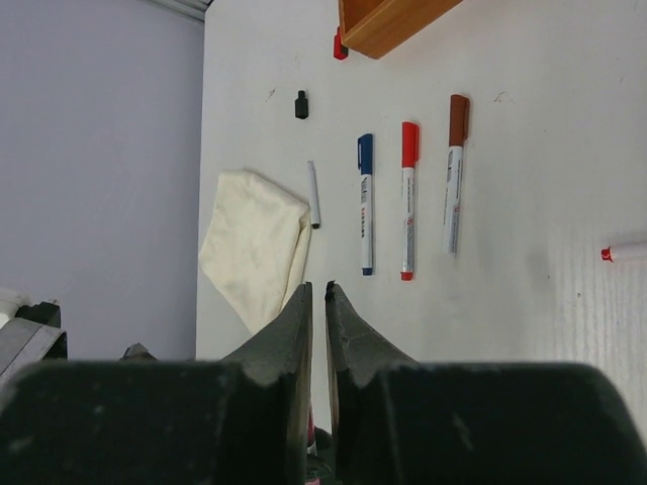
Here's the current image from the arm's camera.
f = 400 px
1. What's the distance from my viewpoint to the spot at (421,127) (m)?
Approximately 0.347 metres
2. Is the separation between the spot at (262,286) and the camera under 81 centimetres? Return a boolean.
True
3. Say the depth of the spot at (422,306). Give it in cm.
Approximately 33.8 centimetres
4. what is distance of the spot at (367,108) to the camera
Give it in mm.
Approximately 402 millimetres
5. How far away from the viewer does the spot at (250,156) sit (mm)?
Approximately 597 millimetres
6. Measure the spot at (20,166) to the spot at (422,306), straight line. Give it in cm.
Approximately 67.1 centimetres
